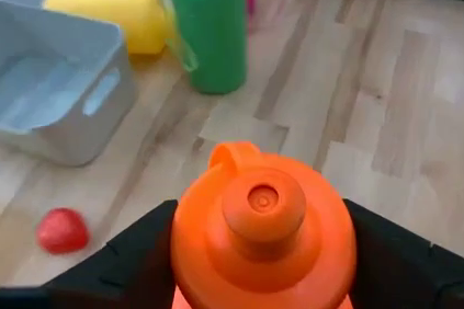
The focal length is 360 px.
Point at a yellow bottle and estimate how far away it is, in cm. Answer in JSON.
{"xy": [128, 9], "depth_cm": 40.2}
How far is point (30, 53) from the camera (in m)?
0.447
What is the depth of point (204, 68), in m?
0.367
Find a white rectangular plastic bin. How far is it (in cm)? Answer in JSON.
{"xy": [23, 71], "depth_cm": 44.1}
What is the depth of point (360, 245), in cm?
8.6
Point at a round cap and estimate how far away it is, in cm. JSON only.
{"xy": [264, 251], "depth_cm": 7.4}
